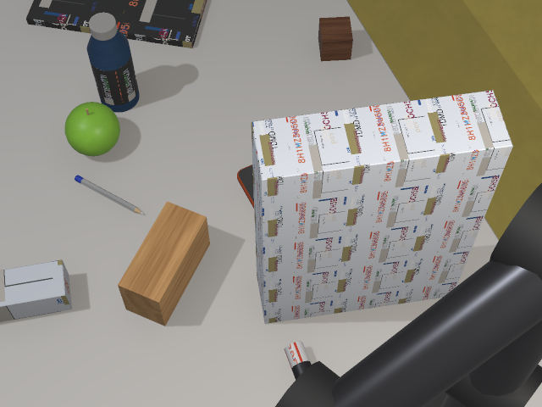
How much deeper does the pencil @ (107, 194) sit in the image than the box @ (372, 202)?
26.9cm
the depth at the bottle @ (112, 64)?
105.0cm
Which lies at the greater depth: point (133, 128) or the block @ (165, 263)?
point (133, 128)
I'm wondering how far the block @ (165, 263) is from point (419, 281).
26.6cm
Pick the nearer of point (419, 281) and point (376, 128).
point (376, 128)
Check which of point (208, 51) and point (394, 295) is farther from the camera.
point (208, 51)
What's the distance from my viewpoint to point (120, 181)?
107.9cm
